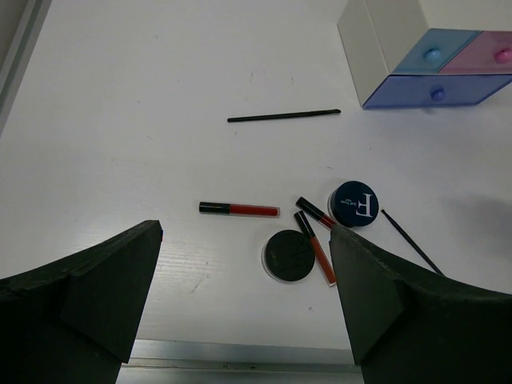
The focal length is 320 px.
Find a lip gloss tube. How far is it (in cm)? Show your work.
Location: (299, 216)
Opposite edges: (297, 212), (334, 284)
Size in the image = sqrt((334 - 297)^2 + (284 - 212)^2) = 81 px
True size ≈ 10.2 cm
Depth = focal length * true size / size in the image = 320 * 10.2 / 81 = 40.3 cm
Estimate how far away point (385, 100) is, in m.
0.48
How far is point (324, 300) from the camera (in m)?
0.40
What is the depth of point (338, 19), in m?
0.55
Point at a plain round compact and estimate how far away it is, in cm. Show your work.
Location: (289, 252)
Opposite edges: (270, 238), (307, 275)
Size in the image = sqrt((307 - 270)^2 + (275 - 238)^2) = 52 px
True size ≈ 6.1 cm
Depth = focal length * true size / size in the image = 320 * 6.1 / 52 = 37.5 cm
